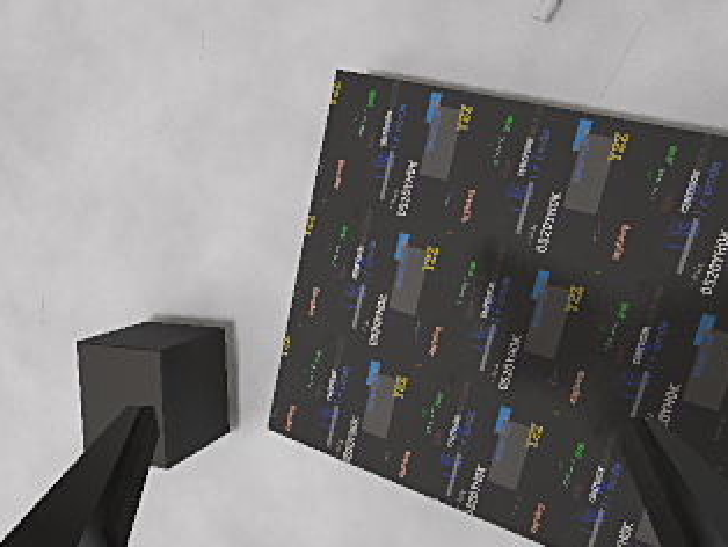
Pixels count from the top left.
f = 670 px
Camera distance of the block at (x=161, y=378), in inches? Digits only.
11.1
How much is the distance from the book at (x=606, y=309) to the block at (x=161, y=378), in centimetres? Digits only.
17.7
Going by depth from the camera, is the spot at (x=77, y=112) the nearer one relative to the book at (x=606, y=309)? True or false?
False.
